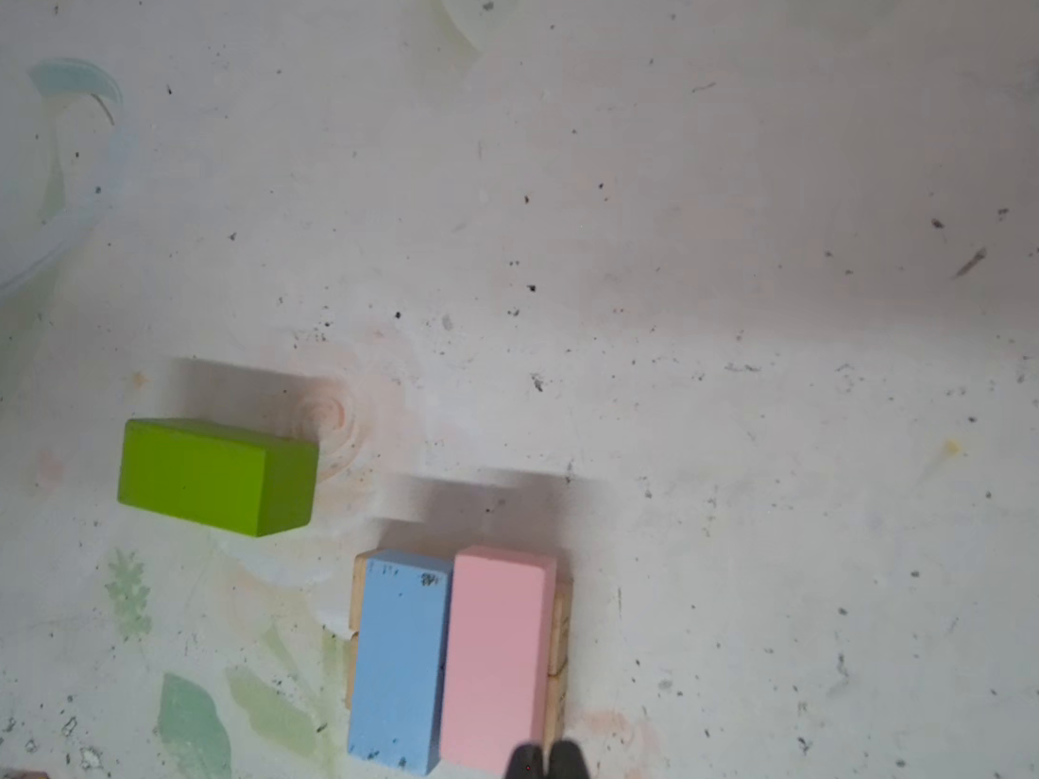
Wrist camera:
Judging from the image, the green brick at pixel (231, 479) is about 3 in long.
The pink brick at pixel (502, 601) sits 7 in from the camera.
